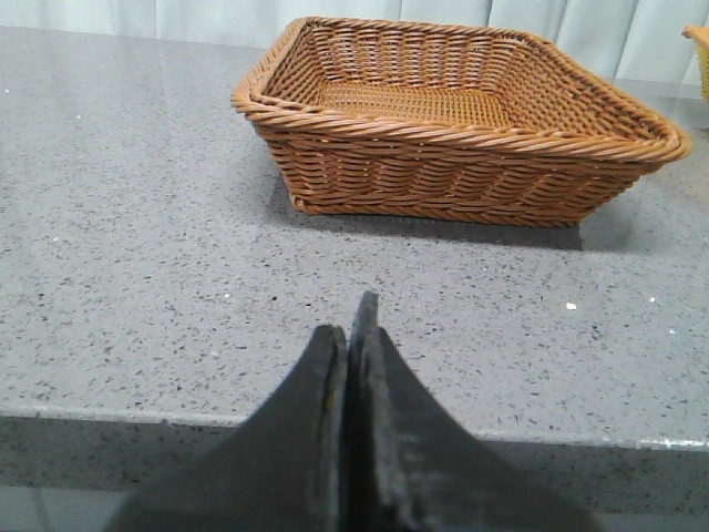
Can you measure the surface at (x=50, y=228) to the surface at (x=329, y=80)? About 33.6 cm.
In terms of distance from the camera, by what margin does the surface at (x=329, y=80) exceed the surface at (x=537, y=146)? Close to 28.7 cm.
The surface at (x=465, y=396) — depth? 20.1 cm or so.
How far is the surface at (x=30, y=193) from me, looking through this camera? Roughly 31.4 cm.
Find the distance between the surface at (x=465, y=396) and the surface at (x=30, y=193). About 26.7 cm apart.
